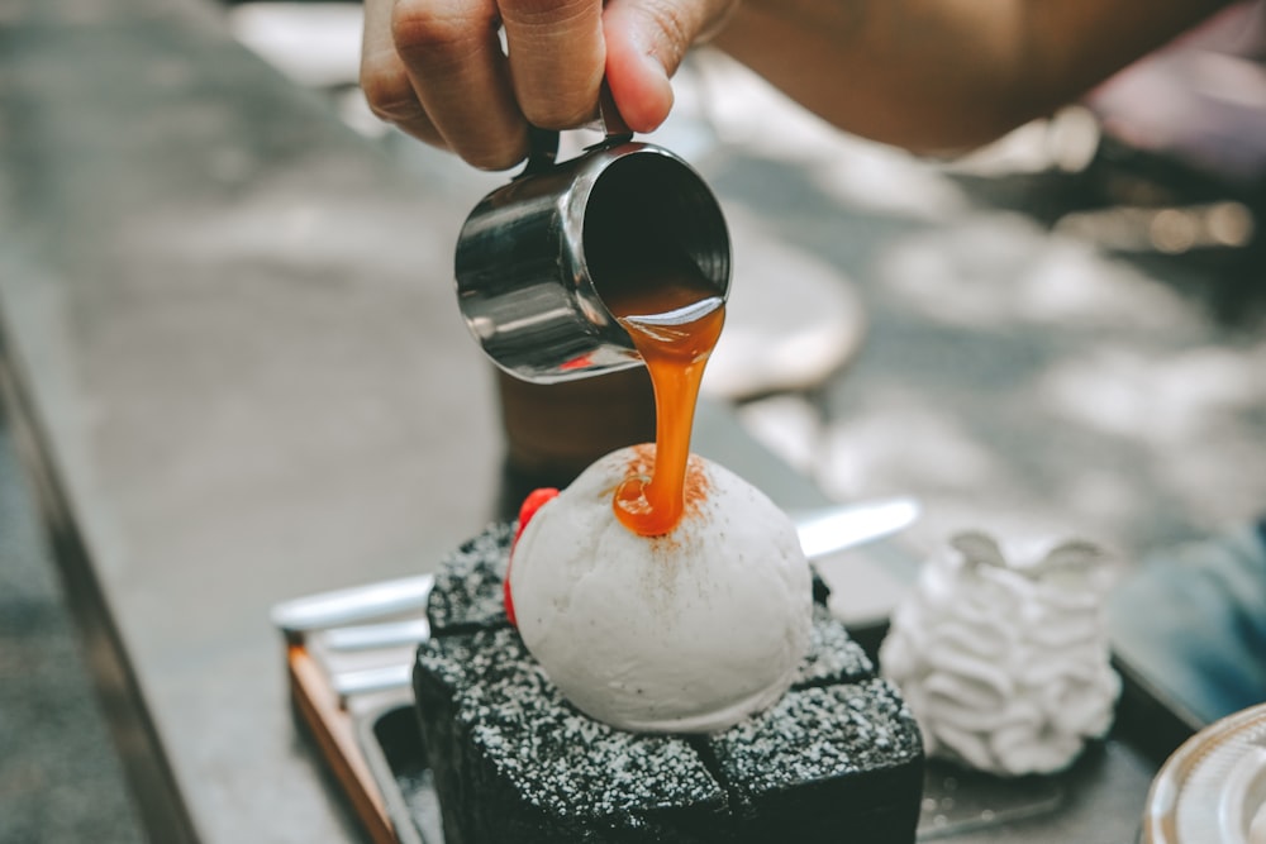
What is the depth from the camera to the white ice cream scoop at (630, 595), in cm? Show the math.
Opposite edges: (508, 585), (813, 585)
Actual size parallel to the image plane: about 6.1 cm
Size in pixels = 813 - 508 = 305 px
Focal length: about 2240 px
Depth = focal length * actual size / size in pixels = 2240 * 6.1 / 305 = 44.8 cm
